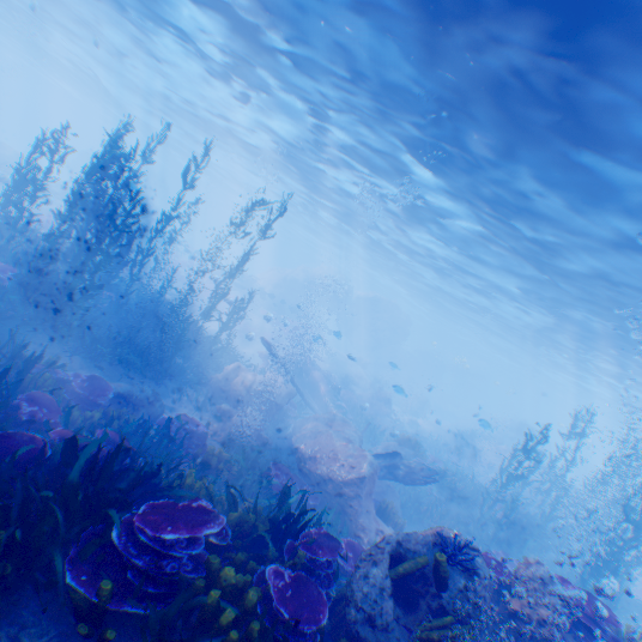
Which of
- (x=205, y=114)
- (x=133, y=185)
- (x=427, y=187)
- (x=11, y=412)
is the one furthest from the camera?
(x=205, y=114)

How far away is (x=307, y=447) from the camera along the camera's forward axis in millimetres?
13252

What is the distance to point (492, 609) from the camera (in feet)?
21.6

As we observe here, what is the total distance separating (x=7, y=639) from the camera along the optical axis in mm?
3464

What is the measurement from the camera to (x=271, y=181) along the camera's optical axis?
118ft

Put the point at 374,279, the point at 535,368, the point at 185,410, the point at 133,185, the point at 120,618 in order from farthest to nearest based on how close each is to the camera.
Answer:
the point at 374,279, the point at 535,368, the point at 133,185, the point at 185,410, the point at 120,618

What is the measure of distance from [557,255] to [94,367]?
62.8 ft

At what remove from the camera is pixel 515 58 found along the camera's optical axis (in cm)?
912

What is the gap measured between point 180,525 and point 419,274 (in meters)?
35.9

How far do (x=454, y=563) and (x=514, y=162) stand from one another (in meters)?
12.2

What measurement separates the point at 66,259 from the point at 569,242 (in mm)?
19139

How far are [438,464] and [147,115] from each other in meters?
42.8

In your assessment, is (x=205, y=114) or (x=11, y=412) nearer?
(x=11, y=412)

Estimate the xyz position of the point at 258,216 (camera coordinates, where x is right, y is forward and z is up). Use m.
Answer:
(-11.47, 68.96, 18.93)

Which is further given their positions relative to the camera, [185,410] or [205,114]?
[205,114]

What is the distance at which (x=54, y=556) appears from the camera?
13.4 feet

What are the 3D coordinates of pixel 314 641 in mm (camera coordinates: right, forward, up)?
(-85, 4484, -3758)

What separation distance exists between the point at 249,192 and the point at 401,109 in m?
38.7

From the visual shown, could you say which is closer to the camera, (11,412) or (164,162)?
(11,412)

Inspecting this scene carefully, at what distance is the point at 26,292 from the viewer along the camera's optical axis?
12059 mm

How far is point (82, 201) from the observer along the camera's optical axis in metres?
13.4

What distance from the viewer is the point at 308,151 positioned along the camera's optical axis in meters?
22.8

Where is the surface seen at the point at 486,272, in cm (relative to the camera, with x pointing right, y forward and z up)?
(1077, 2531, 317)
